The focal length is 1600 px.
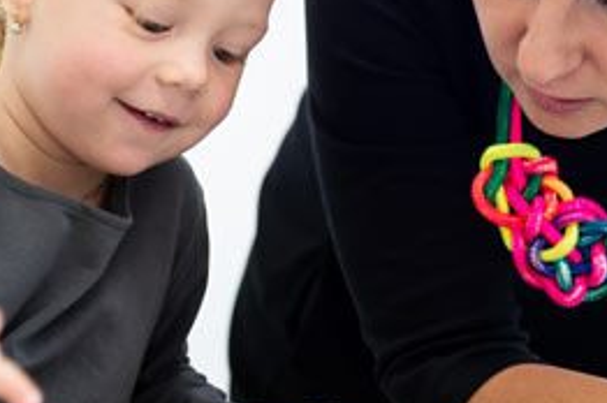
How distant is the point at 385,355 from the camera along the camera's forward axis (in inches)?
45.0

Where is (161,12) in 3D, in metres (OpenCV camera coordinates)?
(-0.09, -0.12, 1.04)

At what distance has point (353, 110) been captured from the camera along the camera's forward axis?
1.15 m

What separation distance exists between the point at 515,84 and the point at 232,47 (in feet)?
0.64

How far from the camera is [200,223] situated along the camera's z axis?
1175 millimetres

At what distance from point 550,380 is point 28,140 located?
0.38 metres

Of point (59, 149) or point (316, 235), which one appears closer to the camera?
point (59, 149)

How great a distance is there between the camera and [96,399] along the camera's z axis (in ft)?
3.42

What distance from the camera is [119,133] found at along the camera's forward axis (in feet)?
3.44

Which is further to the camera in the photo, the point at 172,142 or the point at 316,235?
the point at 316,235

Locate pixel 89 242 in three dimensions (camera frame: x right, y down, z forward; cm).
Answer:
(-14, 3, 105)

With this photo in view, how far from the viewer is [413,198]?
1131mm

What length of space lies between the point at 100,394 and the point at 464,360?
25 centimetres

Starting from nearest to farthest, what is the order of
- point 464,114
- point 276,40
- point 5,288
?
1. point 5,288
2. point 464,114
3. point 276,40

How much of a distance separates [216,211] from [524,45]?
4.06 feet

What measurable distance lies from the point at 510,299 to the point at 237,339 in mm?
353

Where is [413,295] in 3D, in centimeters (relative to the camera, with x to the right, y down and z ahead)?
(8, 7, 112)

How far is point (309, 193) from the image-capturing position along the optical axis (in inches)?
53.1

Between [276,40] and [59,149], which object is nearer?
[59,149]

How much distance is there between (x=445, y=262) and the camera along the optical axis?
1131mm

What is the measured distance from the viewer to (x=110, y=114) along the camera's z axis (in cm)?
104

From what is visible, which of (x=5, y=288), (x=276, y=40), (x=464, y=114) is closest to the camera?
(x=5, y=288)

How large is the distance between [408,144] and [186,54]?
186mm
